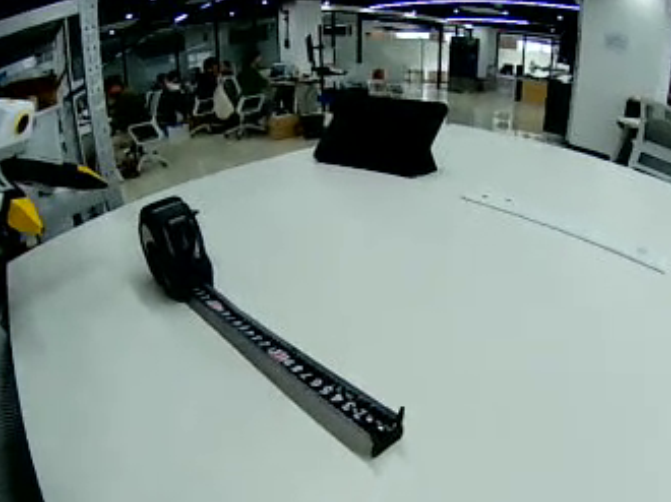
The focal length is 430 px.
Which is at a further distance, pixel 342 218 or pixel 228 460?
pixel 342 218

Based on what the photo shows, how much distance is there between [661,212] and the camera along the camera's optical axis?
615 millimetres

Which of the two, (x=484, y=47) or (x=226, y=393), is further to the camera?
(x=484, y=47)

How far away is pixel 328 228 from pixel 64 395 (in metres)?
0.341

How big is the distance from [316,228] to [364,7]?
22.166 ft

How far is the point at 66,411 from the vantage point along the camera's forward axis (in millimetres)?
259

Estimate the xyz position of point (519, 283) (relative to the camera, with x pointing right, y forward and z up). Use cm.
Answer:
(17.3, 38.2, -2.6)

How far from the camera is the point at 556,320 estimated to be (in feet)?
1.067

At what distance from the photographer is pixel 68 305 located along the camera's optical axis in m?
0.404

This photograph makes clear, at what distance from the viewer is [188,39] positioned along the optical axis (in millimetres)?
5871

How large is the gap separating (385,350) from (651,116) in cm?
294.7

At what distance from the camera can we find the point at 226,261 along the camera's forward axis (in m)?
0.456

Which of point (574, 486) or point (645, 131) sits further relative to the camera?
point (645, 131)

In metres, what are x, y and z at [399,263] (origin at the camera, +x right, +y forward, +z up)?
(0.063, 0.426, -0.011)

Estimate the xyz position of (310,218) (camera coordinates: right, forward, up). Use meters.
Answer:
(-0.032, 0.549, 0.042)

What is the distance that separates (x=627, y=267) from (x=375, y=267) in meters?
0.293

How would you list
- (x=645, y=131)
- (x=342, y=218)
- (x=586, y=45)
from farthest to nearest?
1. (x=586, y=45)
2. (x=645, y=131)
3. (x=342, y=218)

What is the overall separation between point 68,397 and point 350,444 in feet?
0.734

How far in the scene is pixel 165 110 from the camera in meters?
5.155

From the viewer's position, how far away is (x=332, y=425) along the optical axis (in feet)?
0.768

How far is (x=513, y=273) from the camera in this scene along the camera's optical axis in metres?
0.401

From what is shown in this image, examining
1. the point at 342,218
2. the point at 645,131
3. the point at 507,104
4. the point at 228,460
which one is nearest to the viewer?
the point at 228,460

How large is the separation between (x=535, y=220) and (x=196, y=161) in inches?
164.12
